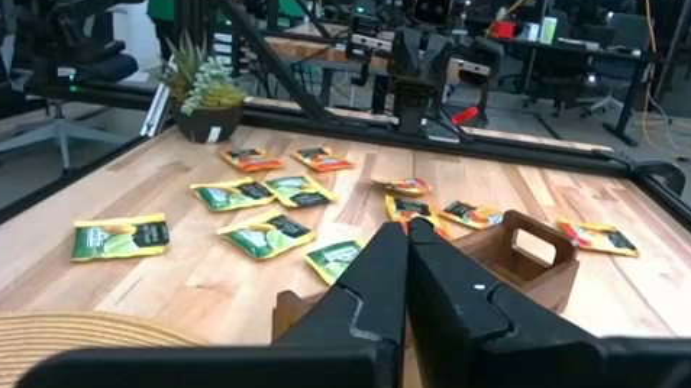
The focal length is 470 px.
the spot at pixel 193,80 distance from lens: 64.4 centimeters
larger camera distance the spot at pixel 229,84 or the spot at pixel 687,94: The spot at pixel 687,94
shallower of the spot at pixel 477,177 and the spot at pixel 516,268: The spot at pixel 516,268
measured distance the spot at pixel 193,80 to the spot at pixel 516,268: 47.8 centimeters
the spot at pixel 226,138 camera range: 69.3 centimeters
